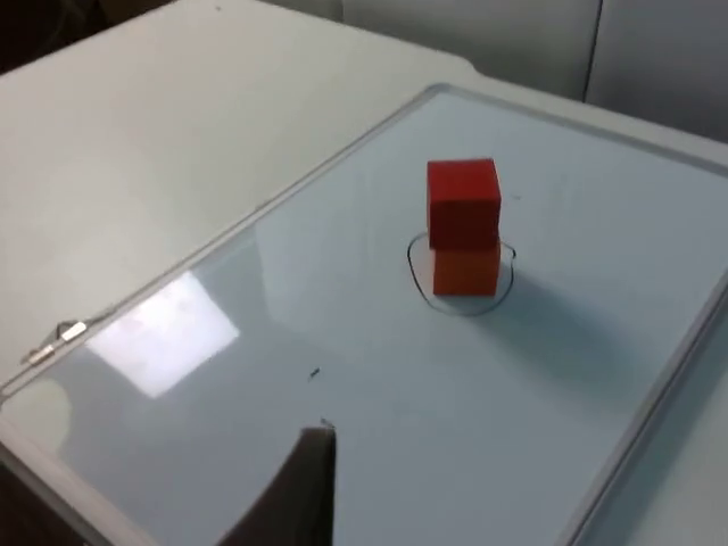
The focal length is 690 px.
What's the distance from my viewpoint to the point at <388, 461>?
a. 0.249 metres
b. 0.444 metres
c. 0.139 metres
b
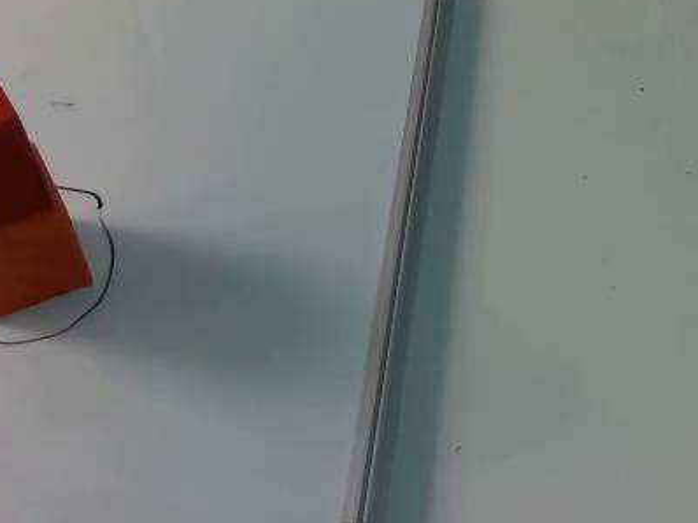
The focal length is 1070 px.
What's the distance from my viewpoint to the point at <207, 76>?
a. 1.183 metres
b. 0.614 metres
b
